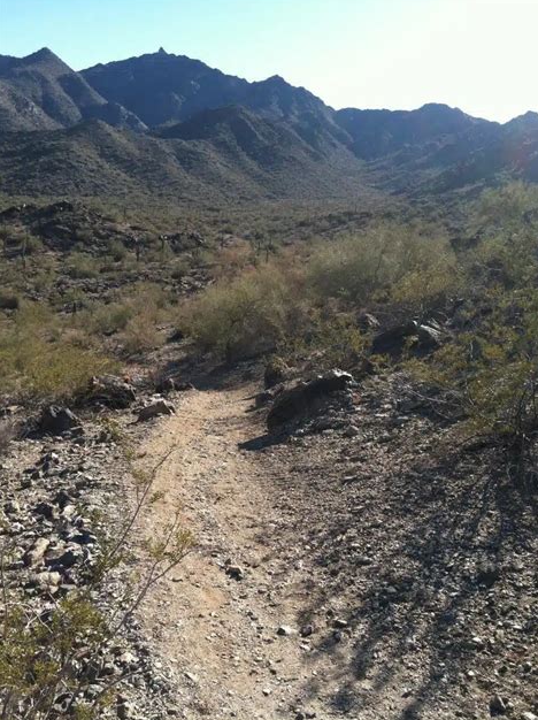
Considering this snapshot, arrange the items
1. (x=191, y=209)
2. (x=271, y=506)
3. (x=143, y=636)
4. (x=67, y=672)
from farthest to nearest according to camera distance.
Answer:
(x=191, y=209)
(x=271, y=506)
(x=143, y=636)
(x=67, y=672)

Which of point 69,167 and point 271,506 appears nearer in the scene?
point 271,506

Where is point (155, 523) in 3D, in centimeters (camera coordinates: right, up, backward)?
(-123, -179, -674)

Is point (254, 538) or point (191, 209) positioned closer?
point (254, 538)

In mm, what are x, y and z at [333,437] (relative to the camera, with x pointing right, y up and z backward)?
(972, -1160, -9235)

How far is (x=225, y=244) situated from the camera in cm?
3933

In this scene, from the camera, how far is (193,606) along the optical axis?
17.7ft

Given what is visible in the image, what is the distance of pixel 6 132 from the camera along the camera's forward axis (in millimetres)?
68944

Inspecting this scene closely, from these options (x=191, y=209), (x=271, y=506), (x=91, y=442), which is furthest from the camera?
(x=191, y=209)

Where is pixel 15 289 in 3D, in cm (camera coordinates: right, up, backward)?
(-1099, 307, -2676)

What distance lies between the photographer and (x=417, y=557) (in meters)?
5.86

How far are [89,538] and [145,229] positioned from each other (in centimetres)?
3679

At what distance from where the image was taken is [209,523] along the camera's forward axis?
705cm

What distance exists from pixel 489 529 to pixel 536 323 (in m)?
2.82

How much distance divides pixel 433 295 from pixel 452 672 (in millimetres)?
12205

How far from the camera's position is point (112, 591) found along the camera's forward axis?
5.27 meters

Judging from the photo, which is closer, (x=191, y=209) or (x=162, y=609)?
(x=162, y=609)

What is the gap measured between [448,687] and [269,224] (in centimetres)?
4502

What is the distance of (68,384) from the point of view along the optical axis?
458 inches

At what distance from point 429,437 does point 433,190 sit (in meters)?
62.4

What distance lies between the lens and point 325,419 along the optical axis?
385 inches

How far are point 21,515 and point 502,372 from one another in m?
5.73

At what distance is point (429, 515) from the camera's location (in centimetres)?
650
